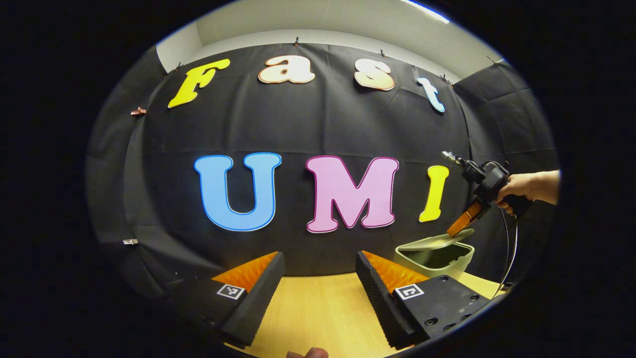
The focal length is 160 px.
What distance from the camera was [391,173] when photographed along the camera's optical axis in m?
0.57

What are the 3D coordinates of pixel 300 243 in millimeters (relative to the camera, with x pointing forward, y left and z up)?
(547, 65, -253)

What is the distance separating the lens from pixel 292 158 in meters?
0.52

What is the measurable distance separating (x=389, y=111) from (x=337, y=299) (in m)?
0.89

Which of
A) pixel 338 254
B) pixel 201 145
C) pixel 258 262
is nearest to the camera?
pixel 258 262

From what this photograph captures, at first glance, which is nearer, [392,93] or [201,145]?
[201,145]

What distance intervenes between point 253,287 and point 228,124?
0.59 metres

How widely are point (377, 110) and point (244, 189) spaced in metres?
0.62

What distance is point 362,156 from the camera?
0.56m

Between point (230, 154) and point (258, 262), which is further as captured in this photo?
point (230, 154)

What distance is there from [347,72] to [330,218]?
28.48 inches

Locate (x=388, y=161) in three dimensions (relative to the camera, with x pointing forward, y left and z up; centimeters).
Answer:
(56.4, -26.9, 9.5)

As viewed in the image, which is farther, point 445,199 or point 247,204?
point 445,199

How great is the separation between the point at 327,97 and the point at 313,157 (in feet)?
0.96

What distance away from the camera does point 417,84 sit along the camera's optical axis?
0.60m

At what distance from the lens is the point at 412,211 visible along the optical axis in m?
0.59

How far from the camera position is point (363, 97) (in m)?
0.56

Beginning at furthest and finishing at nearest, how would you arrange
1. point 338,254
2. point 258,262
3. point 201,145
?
point 338,254 → point 201,145 → point 258,262

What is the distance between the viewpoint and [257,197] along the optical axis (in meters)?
0.50

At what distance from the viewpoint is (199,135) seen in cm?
46.1

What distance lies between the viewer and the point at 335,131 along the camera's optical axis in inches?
21.50

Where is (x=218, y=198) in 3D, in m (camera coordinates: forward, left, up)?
(0.468, 0.340, -0.059)

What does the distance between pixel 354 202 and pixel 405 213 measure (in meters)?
0.25
